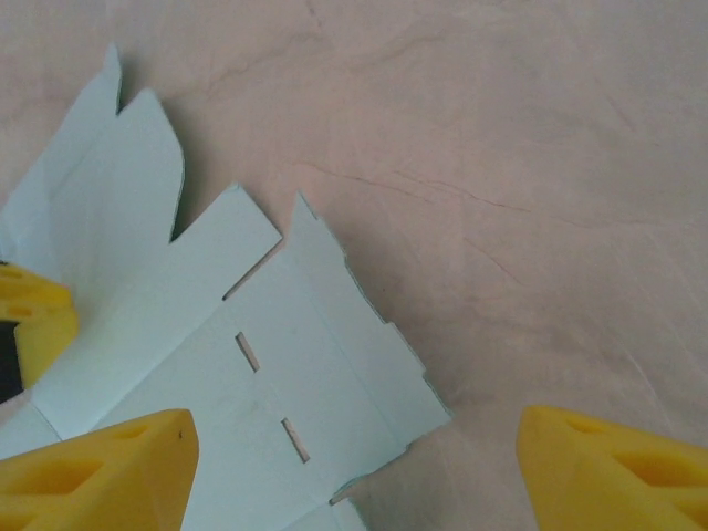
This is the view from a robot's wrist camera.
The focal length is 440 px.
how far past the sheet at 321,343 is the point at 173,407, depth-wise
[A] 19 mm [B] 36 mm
[B] 36 mm
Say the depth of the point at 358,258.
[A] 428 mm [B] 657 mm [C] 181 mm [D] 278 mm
[C] 181 mm
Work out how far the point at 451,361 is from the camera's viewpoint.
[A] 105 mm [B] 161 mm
[B] 161 mm
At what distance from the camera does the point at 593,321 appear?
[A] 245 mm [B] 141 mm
[B] 141 mm
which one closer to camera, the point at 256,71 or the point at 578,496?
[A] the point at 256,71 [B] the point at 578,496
[B] the point at 578,496
